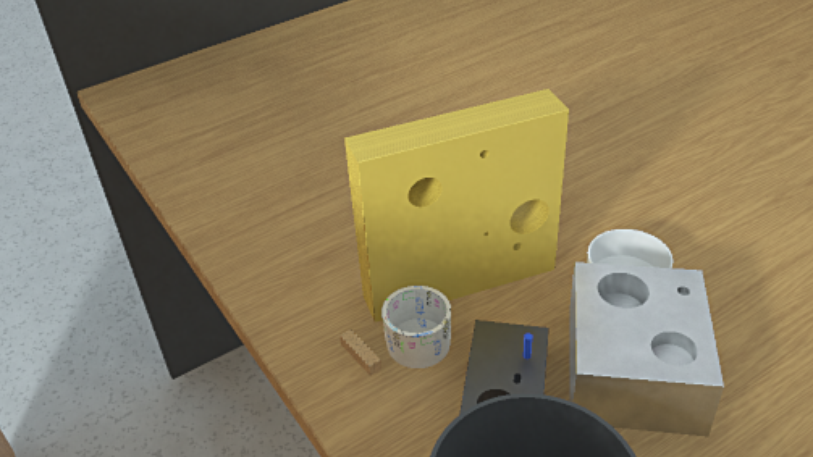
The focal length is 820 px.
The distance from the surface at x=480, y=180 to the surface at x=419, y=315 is 162 mm.
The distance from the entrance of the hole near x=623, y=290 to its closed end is 28 mm.
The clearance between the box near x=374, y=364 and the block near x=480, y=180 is 31 mm.
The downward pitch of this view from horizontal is 41°.
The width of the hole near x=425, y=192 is 35 mm.
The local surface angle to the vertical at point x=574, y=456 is 4°.
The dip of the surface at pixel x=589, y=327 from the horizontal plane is 0°.
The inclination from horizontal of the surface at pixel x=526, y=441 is 86°.
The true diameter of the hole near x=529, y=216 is 44 mm.
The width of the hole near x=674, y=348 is 39 mm.
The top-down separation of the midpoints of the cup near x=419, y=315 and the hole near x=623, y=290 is 198 mm.
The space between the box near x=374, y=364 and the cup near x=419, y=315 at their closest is 15 mm.
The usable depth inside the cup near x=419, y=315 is 43 mm.
